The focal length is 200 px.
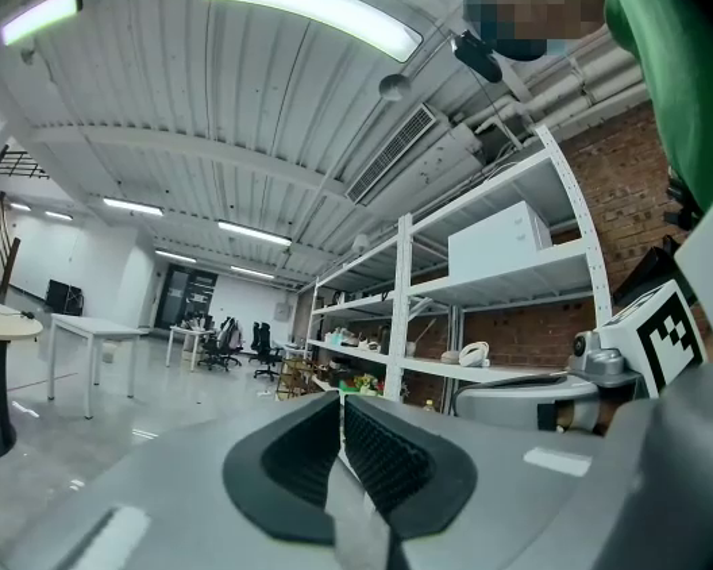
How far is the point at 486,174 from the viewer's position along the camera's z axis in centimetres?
140.3

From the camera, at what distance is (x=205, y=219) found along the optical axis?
10.628 ft

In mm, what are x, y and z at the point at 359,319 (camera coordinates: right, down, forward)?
(50, 489, 2864)

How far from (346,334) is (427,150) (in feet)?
6.246

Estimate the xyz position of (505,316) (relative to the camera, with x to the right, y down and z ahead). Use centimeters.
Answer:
(101.4, 20.4, 121.9)

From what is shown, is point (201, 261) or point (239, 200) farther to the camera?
point (201, 261)

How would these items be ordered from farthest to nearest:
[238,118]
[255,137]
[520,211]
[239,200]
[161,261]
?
[161,261], [239,200], [255,137], [238,118], [520,211]

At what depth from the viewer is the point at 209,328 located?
13.642 feet

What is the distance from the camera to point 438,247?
153.4 centimetres

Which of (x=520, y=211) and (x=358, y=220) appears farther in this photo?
(x=358, y=220)

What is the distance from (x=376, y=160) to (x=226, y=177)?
2006 millimetres

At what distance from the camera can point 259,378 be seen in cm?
368.4

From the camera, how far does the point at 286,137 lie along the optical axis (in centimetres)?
173.6

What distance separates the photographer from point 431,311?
1.759 m

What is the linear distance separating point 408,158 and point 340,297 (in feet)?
5.217

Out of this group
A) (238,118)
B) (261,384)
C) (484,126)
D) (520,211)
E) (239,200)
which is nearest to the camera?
(520,211)

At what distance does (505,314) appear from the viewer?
1222 mm

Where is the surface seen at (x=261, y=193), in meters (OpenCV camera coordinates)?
(-1.341, -1.324, 2.617)

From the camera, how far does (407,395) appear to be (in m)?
1.742

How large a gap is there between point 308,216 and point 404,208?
63.37 inches

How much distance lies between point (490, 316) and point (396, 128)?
5.790 ft

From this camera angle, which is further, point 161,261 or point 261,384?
point 161,261

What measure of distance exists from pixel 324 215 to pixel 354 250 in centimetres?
118.5
